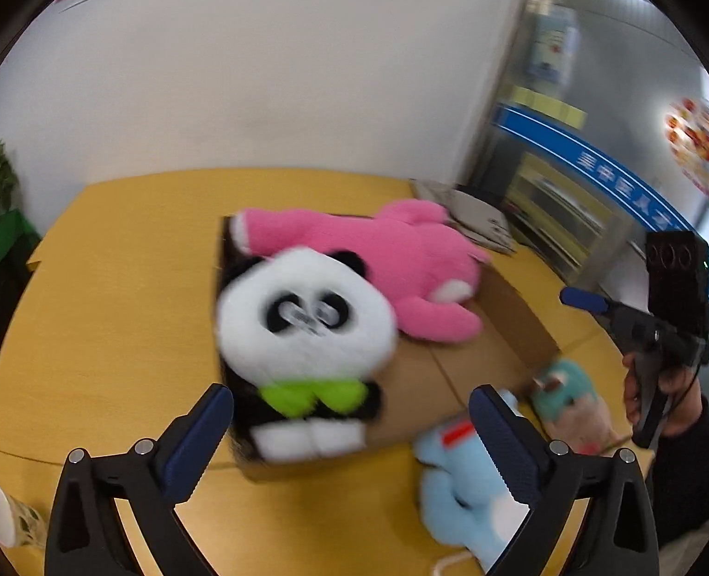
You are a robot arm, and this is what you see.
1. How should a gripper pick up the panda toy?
Squeeze gently around its soft body
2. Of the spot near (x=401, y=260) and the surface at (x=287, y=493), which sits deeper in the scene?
The spot near (x=401, y=260)
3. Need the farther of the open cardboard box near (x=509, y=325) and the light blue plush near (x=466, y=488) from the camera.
The open cardboard box
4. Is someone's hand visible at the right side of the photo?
Yes, a hand is holding a black device on the right.
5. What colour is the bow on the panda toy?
Bright green
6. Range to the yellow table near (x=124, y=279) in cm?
34.3 cm
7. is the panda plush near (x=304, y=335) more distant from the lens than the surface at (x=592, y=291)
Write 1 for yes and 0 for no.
0
